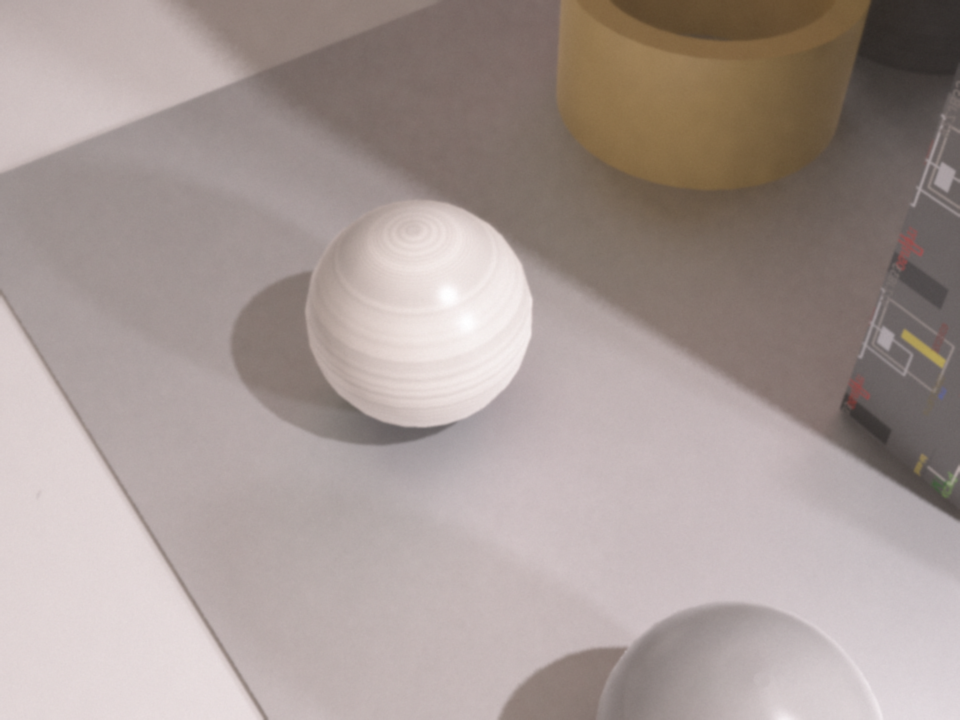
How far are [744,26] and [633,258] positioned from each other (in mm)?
120

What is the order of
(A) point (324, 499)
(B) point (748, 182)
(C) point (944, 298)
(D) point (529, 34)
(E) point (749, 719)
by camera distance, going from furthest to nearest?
(D) point (529, 34), (B) point (748, 182), (A) point (324, 499), (C) point (944, 298), (E) point (749, 719)

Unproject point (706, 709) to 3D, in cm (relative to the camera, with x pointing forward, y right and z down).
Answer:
(20.9, 3.9, 6.0)

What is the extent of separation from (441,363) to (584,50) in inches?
5.35

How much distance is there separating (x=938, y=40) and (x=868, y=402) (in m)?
0.164

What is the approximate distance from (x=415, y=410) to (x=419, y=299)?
0.029 metres

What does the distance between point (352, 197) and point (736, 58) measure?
123mm

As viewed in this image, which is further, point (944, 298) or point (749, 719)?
point (944, 298)

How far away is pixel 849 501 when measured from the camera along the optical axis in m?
0.300

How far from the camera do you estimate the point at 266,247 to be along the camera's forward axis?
1.187ft

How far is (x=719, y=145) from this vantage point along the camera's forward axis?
365 millimetres

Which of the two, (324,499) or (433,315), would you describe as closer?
(433,315)

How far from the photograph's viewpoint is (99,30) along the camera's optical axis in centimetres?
44.1

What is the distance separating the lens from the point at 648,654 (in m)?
0.223

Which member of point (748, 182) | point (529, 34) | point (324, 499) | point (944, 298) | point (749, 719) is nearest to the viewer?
point (749, 719)

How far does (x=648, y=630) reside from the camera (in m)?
0.234

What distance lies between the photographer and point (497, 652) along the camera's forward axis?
27.4 cm

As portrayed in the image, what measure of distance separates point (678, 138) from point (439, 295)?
0.124m

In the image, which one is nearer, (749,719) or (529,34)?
(749,719)

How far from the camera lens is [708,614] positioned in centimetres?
22.6

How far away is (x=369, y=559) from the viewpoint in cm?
29.0

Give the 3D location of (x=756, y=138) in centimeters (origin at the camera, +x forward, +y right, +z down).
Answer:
(36.4, 8.3, -6.7)

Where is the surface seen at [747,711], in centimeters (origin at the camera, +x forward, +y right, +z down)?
(20.7, 4.6, 6.0)
